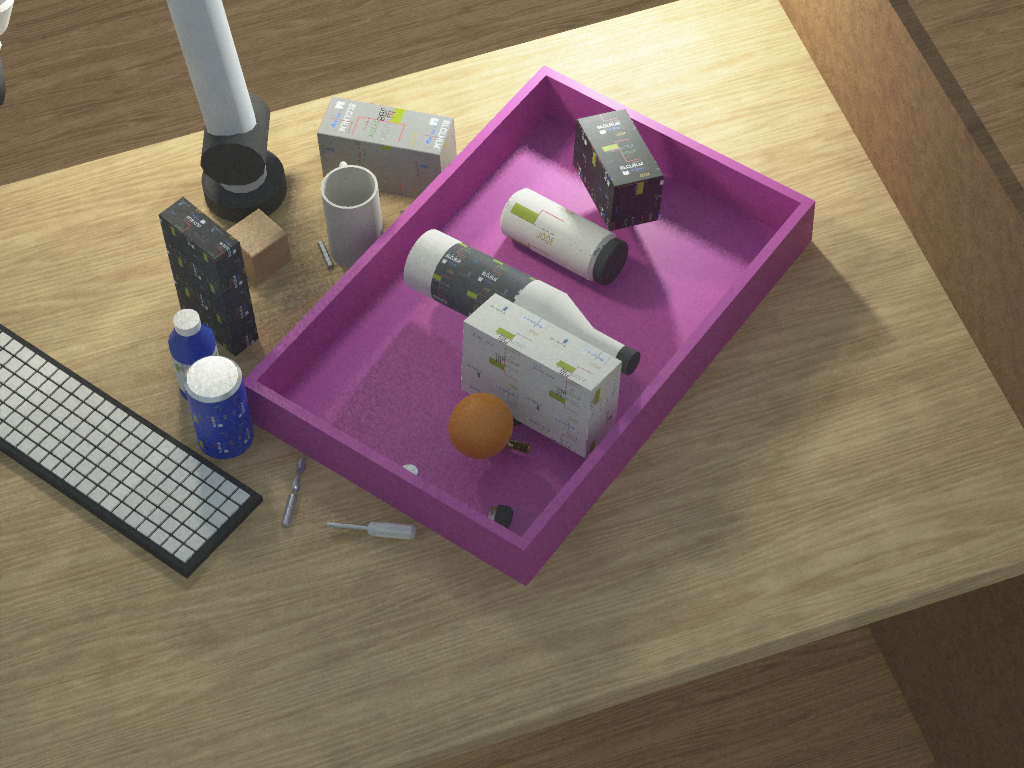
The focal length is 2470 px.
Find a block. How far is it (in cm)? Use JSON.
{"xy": [261, 245], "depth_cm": 297.5}
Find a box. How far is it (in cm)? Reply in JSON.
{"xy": [617, 169], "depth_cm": 293.3}
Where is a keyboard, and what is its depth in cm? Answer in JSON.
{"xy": [115, 460], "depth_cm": 284.6}
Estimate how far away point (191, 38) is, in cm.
283.3
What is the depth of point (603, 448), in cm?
275.7
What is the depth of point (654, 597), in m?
2.728
